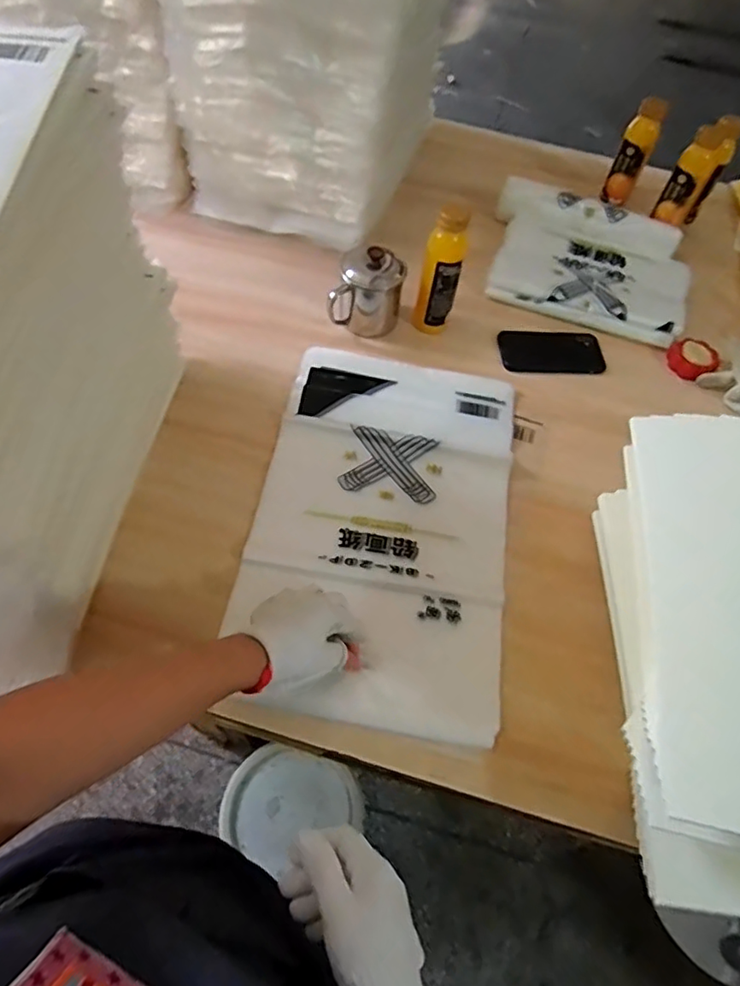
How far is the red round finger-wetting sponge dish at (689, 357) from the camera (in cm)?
84.0
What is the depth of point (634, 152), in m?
0.958
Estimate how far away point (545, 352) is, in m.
0.831
